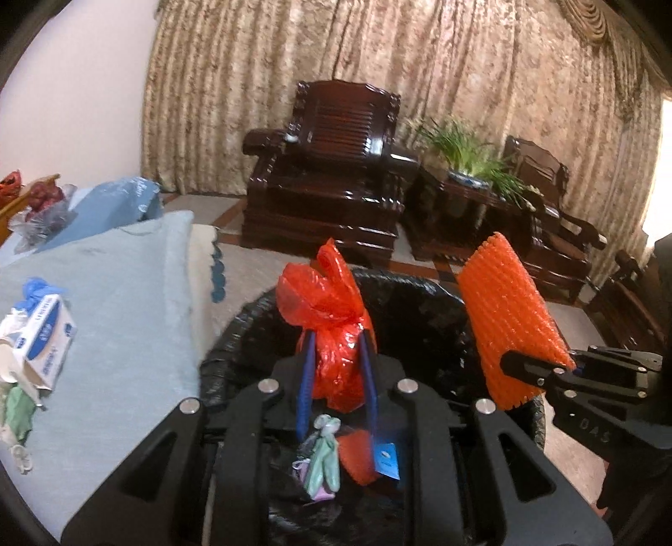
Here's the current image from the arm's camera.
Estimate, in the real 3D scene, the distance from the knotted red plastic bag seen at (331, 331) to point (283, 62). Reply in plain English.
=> They're about 6.9 ft apart.
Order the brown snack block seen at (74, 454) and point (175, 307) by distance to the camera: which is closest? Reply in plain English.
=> This photo doesn't show any brown snack block.
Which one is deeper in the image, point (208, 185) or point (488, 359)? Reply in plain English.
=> Point (208, 185) is more distant.
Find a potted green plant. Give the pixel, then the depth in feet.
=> (470, 155), 4.2 ft
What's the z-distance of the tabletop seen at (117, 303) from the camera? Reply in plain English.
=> I'd say 0.8 ft.
